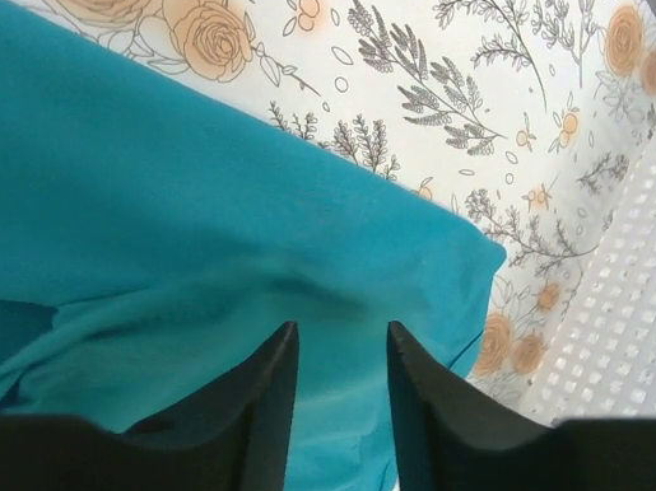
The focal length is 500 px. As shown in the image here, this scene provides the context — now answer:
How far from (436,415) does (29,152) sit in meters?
0.148

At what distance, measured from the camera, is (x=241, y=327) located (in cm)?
20.8

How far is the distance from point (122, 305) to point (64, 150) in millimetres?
56

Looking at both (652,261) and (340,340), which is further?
(652,261)

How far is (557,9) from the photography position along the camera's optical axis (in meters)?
0.266

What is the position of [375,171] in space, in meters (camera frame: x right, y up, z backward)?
(0.022, 0.034, -0.229)

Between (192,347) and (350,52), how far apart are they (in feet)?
0.449

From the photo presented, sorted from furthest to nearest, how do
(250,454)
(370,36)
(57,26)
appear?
(370,36)
(57,26)
(250,454)

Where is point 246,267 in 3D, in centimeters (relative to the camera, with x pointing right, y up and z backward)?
(-3.3, -0.9, -20.4)

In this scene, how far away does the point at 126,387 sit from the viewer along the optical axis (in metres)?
0.190

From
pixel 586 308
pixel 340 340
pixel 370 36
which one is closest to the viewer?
pixel 370 36

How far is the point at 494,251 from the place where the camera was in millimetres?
276

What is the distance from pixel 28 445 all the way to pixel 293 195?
0.578ft

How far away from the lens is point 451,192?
254 mm

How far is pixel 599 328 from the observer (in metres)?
0.286

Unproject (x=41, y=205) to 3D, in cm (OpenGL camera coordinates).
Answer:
(-9.2, 1.3, -16.4)

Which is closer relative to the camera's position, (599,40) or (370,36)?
(370,36)

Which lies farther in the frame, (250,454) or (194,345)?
(194,345)

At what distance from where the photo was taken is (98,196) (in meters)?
0.171

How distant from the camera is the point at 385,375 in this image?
248 mm

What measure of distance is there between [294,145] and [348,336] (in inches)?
3.67

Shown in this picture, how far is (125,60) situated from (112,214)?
0.168 ft

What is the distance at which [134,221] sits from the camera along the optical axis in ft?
0.587
